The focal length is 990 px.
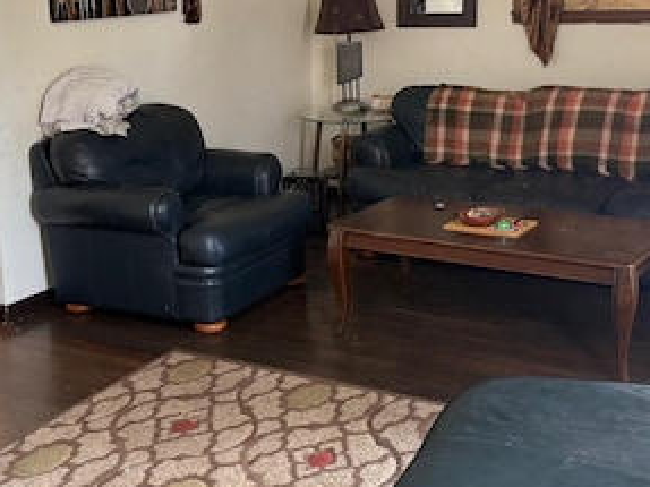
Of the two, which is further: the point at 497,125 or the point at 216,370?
the point at 497,125

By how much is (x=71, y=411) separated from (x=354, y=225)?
1283mm

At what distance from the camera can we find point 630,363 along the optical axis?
148 inches

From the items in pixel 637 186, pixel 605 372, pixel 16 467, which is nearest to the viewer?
pixel 16 467

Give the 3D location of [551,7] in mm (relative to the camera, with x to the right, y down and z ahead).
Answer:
(1245, -1303, 5494)

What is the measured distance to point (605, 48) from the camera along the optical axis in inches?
216

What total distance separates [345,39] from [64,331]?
2.88m

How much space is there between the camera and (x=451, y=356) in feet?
12.5

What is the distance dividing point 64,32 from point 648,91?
9.35 feet

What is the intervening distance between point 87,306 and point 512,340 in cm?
184

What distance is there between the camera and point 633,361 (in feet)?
12.4

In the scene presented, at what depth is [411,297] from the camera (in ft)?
14.8

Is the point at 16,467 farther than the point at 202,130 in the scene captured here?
No

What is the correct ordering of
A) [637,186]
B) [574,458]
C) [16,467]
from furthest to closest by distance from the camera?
1. [637,186]
2. [16,467]
3. [574,458]

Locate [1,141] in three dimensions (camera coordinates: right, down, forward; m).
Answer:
(-1.38, -0.44, 4.15)

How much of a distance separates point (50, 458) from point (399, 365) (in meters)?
1.33

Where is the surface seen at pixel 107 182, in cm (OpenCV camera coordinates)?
(-96, -27, 430)

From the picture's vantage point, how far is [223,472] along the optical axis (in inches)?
117

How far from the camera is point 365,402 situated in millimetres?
3423

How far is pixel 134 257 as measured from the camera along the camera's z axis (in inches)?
162

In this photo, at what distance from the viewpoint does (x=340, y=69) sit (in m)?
5.99

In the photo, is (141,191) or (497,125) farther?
(497,125)

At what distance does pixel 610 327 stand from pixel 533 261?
82 centimetres
